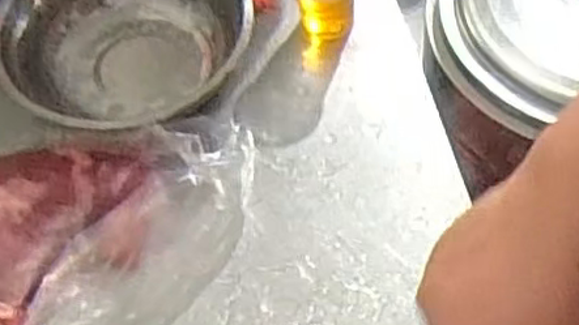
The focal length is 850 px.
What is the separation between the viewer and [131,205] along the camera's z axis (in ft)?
1.952

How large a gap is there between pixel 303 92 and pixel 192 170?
136 millimetres

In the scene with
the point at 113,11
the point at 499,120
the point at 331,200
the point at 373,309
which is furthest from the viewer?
the point at 499,120

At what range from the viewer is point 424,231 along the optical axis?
1.964ft

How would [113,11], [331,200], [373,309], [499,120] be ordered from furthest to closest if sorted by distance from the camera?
[499,120], [113,11], [331,200], [373,309]

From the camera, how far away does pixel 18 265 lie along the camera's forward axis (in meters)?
0.586

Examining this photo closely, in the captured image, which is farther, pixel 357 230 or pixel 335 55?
pixel 335 55

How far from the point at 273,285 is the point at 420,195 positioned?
12.6 cm

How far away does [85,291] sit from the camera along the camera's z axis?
1.891ft

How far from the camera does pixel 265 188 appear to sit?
62.9 centimetres

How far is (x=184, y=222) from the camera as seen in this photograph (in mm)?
590

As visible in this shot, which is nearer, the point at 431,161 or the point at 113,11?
the point at 431,161

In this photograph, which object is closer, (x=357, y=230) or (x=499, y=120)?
(x=357, y=230)

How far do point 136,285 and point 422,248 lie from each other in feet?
0.632

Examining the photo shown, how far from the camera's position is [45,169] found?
2.024ft

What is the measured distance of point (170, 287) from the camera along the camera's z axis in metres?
0.580

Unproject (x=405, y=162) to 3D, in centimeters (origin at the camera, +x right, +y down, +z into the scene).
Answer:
(8.7, 0.0, 63.6)

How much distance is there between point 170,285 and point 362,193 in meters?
0.150

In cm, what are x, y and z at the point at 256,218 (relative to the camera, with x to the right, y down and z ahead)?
(-2.2, 4.0, 61.2)

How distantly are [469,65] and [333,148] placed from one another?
0.301 m

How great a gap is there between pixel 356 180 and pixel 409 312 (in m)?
0.118

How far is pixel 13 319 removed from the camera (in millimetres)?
570

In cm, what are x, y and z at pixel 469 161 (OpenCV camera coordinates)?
(20.5, -0.2, 95.8)
